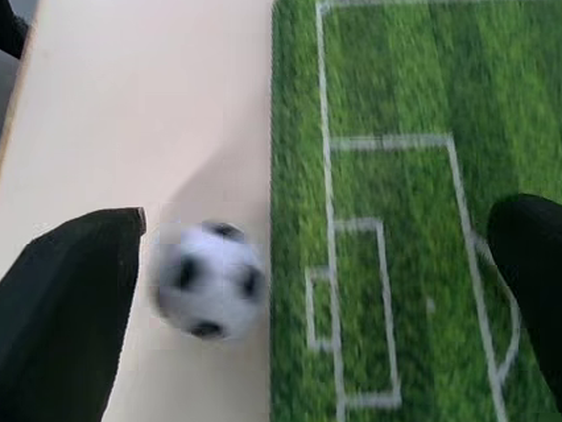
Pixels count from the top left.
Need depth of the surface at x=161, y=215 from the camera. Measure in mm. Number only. 123
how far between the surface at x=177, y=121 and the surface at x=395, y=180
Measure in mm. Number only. 57
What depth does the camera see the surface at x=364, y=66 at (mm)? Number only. 131
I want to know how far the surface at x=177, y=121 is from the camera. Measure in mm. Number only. 133
